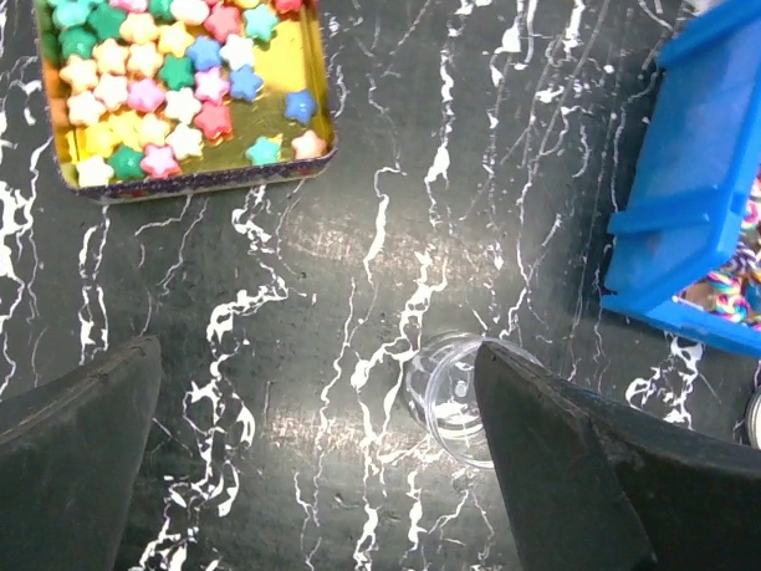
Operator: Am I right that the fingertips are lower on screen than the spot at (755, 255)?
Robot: Yes.
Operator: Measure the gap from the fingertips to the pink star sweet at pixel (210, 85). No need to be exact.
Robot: 27 cm.
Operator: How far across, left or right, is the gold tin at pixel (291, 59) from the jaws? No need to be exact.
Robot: Left: 2 cm.
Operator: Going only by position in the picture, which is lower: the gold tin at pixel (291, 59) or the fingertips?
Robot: The fingertips.
